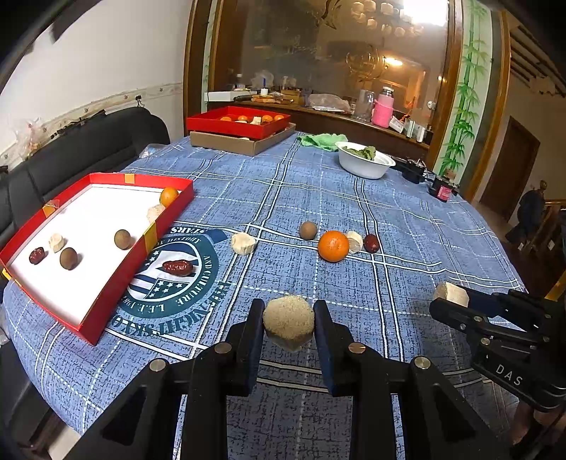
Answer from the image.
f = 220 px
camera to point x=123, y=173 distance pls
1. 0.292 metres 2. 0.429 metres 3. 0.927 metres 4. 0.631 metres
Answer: 1. 0.292 metres
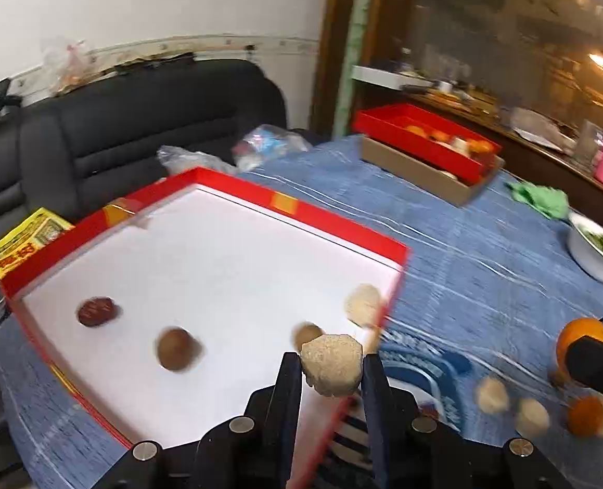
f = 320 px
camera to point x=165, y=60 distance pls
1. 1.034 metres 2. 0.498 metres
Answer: 1. 1.034 metres
